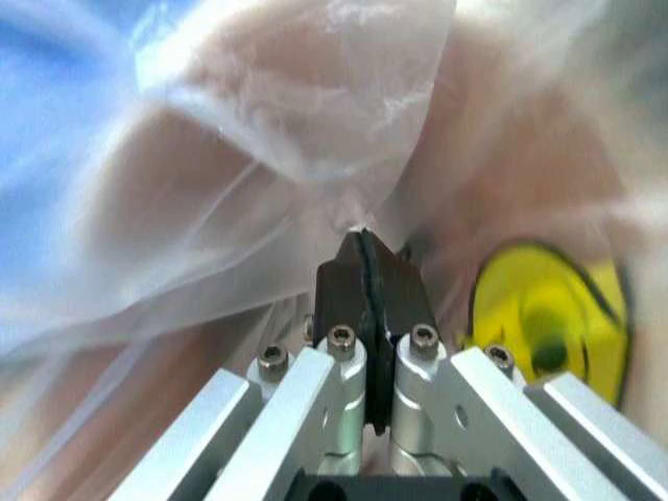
sensor-to-point column 358, row 266 distance (cm)	11.6
